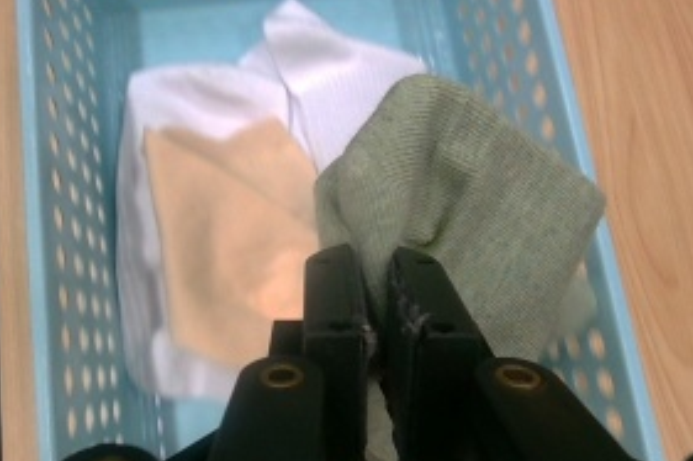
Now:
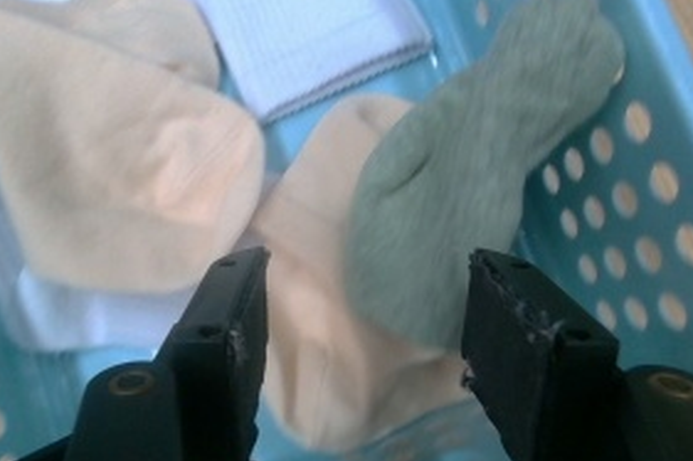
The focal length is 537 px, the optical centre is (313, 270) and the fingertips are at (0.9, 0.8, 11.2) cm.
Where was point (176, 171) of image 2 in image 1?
[282, 286]
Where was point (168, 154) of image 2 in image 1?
[279, 273]
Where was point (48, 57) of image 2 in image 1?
[217, 193]
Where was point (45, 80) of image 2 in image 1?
[212, 207]
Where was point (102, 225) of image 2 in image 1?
[227, 317]
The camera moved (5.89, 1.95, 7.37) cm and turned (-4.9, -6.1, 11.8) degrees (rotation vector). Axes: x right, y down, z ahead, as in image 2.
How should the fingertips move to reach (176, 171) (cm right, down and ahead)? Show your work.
In image 1: (282, 286)
Lens distortion: small
With the camera's turn undone = (282, 286) rotated by (4.9, 6.1, -11.8) degrees = (338, 240)
Disparity in x = 338 - 176 = 162 px
Pixels from centre = 338 - 313 = 25 px
Depth = (focal length · move right - pixels from centre · move ahead) / disparity = (537 · 5.89 - 25 · 7.37) / 162 = (3162.93 - 184.25) / 162 = 2978.68 / 162 = 18.4 cm
Right of the camera = (x - centre x) · depth / focal length = (176 - 313) · 18.4 / 537 = -4.7 cm
Down from the camera = (y - centre y) · depth / focal length = (171 - 270) · 18.4 / 537 = -3.4 cm
From the fingertips = (right, down, depth) - fingertips = (-4.7, -3.4, 18.4) - (0.9, 0.8, 11.2) = (-5.6, -4.2, 7.2) cm
Between the fingers? no
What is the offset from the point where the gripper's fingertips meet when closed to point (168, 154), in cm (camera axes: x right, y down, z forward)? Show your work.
In image 1: (279, 273)
Lens distortion: small
With the camera's turn undone = (279, 273) rotated by (4.9, 6.1, -11.8) degrees = (332, 228)
Disparity in x = 332 - 168 = 164 px
Pixels from centre = 332 - 313 = 19 px
Depth = (focal length · move right - pixels from centre · move ahead) / disparity = (537 · 5.89 - 19 · 7.37) / 164 = (3162.93 - 140.03) / 164 = 3022.9 / 164 = 18.4 cm
Right of the camera = (x - centre x) · depth / focal length = (168 - 313) · 18.4 / 537 = -5.0 cm
Down from the camera = (y - centre y) · depth / focal length = (154 - 270) · 18.4 / 537 = -4.0 cm
From the fingertips = (right, down, depth) - fingertips = (-5.0, -4.0, 18.4) - (0.9, 0.8, 11.2) = (-5.9, -4.8, 7.2) cm
Between the fingers? no
